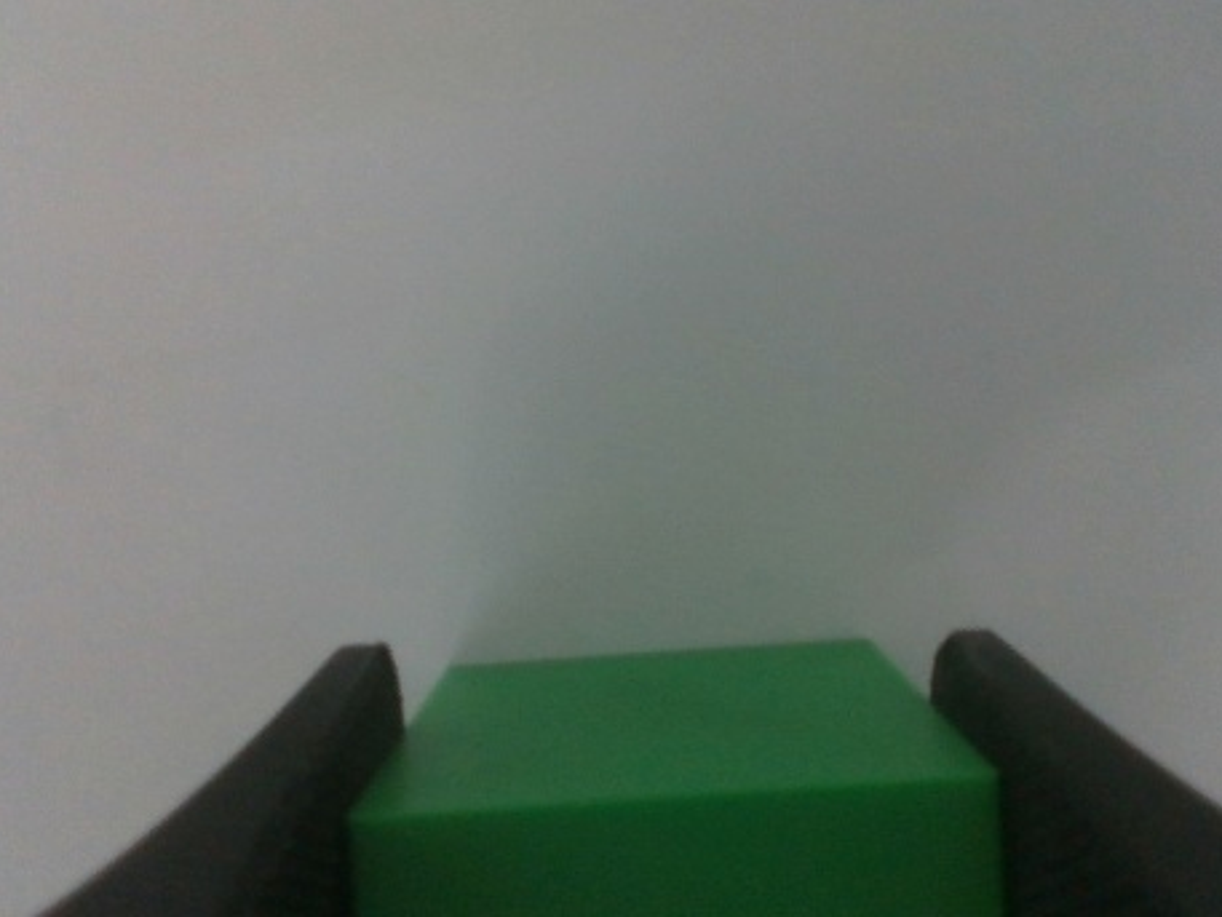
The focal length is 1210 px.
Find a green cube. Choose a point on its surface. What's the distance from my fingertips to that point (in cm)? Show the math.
Where the fingertips would meet: pixel (678, 751), depth ≈ 11.9 cm
Green cube: pixel (742, 781), depth ≈ 10.0 cm
Forward = object depth − fingertip depth = 10.0 − 11.9 = -1.9 cm
Right of the fingertips ≈ 0.5 cm
Down from the fingertips ≈ -0.3 cm
Straight-line distance = √(forward² + right² + down²) = √((-1.9)² + 0.5² + (-0.3)²) = 2.0 cm
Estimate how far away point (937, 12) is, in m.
0.152
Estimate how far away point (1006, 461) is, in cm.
15.1
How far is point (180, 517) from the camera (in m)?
0.148
